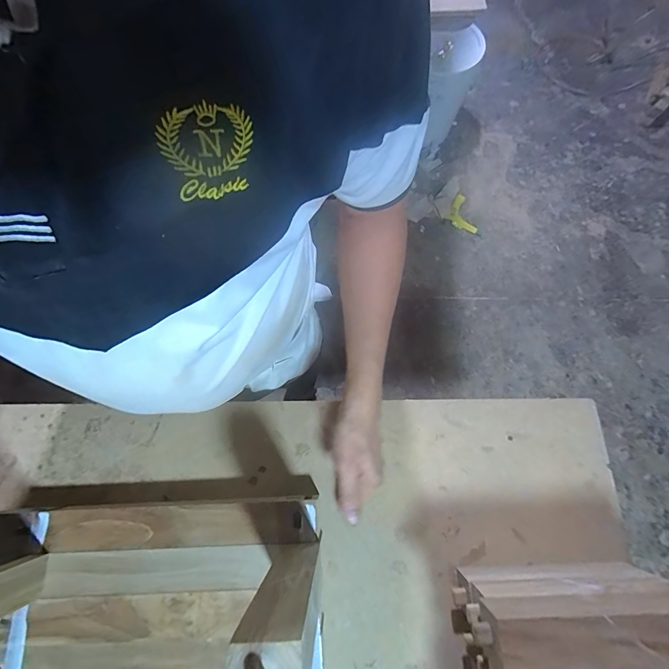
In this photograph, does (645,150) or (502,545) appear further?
(645,150)

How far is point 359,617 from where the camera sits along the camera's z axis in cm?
43.2

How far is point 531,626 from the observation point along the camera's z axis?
312 millimetres

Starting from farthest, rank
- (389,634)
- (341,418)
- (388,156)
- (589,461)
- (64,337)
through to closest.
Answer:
(589,461), (389,634), (341,418), (388,156), (64,337)

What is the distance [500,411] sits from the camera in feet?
1.611

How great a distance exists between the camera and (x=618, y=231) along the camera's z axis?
1530 millimetres

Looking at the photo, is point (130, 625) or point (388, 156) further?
point (130, 625)

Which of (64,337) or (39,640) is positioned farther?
(39,640)

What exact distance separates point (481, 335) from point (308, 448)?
3.695ft

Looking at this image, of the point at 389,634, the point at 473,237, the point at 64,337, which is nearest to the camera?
the point at 64,337

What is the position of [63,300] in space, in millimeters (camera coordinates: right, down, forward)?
(-178, -22, 227)

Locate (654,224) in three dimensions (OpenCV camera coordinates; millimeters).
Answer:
(1394, -479, 1507)

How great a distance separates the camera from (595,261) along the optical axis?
1495 millimetres

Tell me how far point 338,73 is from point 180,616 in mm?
540

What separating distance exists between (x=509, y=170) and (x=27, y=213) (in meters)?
2.021

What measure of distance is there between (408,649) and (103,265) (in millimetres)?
526

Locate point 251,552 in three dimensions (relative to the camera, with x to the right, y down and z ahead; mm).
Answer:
(-99, 261, 415)

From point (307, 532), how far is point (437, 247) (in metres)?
1.354

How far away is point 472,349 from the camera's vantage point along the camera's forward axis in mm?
1394

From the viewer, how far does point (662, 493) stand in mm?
1156

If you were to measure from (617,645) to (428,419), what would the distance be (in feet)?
0.883

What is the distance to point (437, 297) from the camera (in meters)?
1.490

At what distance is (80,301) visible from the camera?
0.231 m
